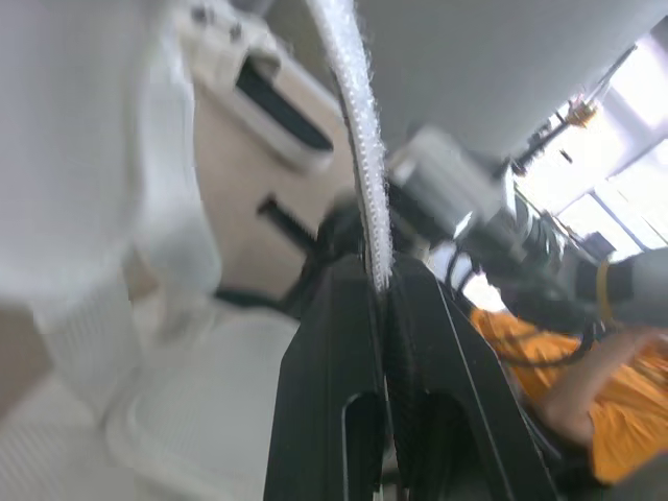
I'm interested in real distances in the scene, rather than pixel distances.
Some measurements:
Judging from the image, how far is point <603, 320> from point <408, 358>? 34.1 cm.
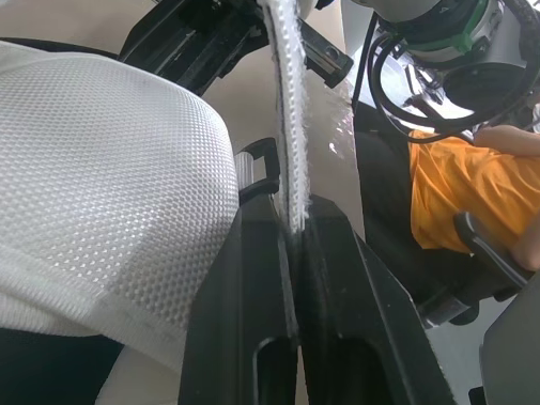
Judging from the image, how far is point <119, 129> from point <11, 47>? 4.3 cm.
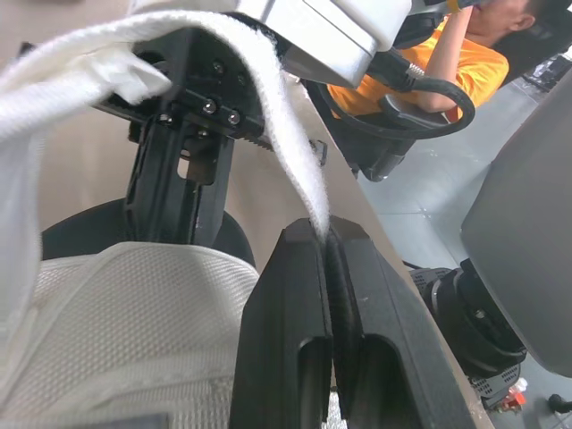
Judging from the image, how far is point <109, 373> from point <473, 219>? 30.0 cm.
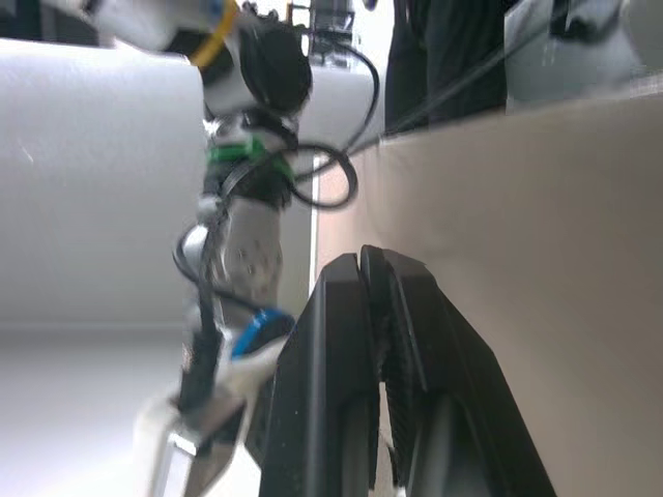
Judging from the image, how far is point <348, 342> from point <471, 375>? 1.9 cm.
